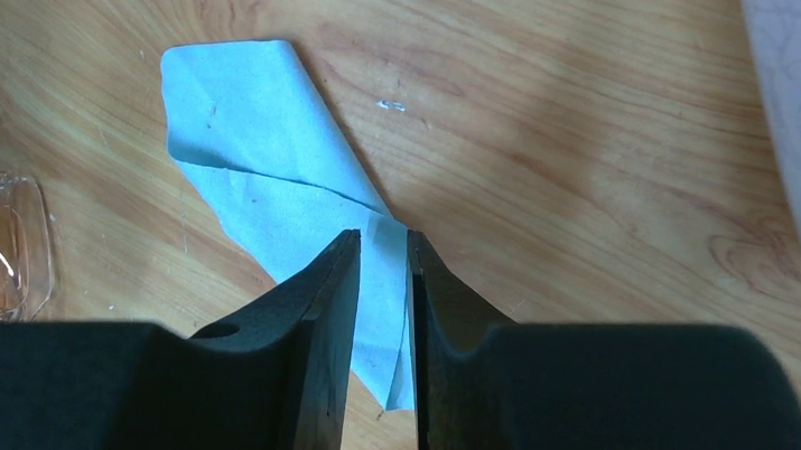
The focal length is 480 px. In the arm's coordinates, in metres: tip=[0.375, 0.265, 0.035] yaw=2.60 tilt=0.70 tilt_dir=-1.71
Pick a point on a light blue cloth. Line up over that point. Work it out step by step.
Light blue cloth: at (258, 148)
Spot straight below the gripper: (391, 232)
Offset right in the image: about -0.049 m
Offset up in the image: about 0.024 m
Image right, in the arm's axes = (cos(yaw), sin(yaw)) = (cos(2.60), sin(2.60)) = (-0.857, 0.516)
Image up, in the arm's axes = (-sin(yaw), cos(yaw)) = (-0.516, -0.857)
Move = offset right * image right + offset up * image up = -0.049 * (-0.857, 0.516) + 0.024 * (-0.516, -0.857) = (0.030, -0.046) m
Goal = tip + move = (0.375, 0.265) + (0.030, -0.046) = (0.405, 0.219) m
Length of the move = sqrt(0.030^2 + (-0.046)^2) = 0.055 m
Lined up before the move (within 0.02 m)? 0.055 >= 0.02, so no
